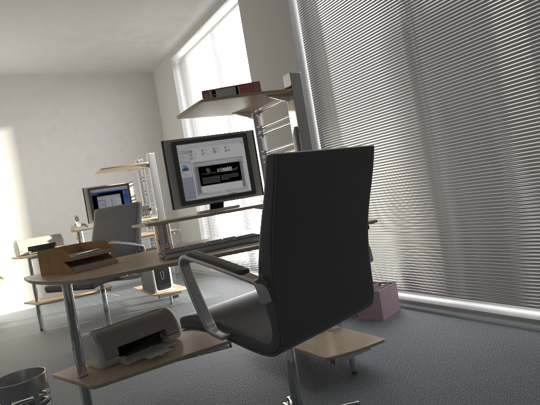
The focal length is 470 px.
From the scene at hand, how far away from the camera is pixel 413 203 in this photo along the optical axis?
314 cm

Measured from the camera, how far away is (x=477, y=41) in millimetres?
2564

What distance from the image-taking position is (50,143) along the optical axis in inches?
244

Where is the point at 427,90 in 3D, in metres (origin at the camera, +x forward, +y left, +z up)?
(2.90, -0.98, 0.69)

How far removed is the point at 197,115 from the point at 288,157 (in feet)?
5.10

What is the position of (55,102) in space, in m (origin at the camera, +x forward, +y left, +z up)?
(6.25, 2.87, 1.34)

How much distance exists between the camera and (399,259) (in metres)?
3.32

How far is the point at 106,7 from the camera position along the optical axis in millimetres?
4565

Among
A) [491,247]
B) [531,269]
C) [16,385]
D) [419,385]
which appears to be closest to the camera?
[16,385]

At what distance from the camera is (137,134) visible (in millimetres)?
6781

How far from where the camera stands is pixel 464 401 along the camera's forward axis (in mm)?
1850

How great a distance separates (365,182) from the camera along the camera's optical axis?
5.29 feet

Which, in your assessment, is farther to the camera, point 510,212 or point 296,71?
point 296,71

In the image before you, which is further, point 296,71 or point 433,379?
point 296,71

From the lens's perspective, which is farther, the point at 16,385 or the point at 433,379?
the point at 433,379

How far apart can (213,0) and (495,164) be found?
3.44 meters

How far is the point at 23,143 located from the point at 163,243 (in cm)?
466

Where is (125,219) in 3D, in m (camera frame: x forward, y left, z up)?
(3.79, 1.17, -0.14)

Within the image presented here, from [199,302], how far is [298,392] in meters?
0.49

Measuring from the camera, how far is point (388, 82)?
3.16m

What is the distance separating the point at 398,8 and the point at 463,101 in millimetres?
779

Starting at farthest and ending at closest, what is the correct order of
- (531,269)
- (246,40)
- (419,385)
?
(246,40)
(531,269)
(419,385)

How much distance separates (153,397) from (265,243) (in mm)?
1492
